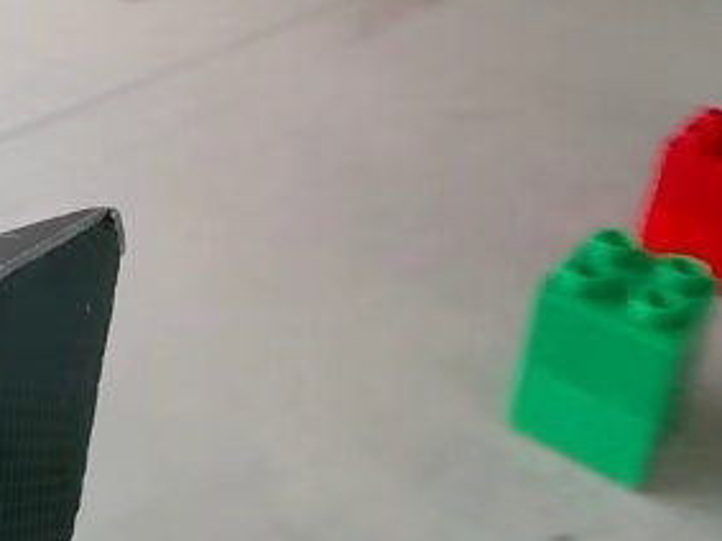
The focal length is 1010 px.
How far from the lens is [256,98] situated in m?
0.352

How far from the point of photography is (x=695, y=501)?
0.677 feet

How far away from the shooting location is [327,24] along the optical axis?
41.8 centimetres

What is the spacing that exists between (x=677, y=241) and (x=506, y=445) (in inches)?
3.36

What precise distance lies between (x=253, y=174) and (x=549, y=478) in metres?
0.141

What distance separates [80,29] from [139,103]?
7.2cm

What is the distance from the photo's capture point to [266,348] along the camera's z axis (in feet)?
0.776

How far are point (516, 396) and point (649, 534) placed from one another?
38mm

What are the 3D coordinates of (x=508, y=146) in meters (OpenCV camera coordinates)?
(0.050, -0.042, 0.339)

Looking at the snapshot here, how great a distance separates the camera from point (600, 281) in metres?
0.201

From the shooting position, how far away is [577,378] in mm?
206

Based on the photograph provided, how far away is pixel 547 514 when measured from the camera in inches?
7.88

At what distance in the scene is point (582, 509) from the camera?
0.664 feet

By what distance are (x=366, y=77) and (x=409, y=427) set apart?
0.624 ft

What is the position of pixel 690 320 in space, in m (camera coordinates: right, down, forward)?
(0.065, 0.010, 0.200)

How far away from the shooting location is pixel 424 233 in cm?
28.6

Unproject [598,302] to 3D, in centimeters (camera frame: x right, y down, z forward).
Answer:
(4.7, 0.6, 20.1)

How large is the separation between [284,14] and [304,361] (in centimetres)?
23.3
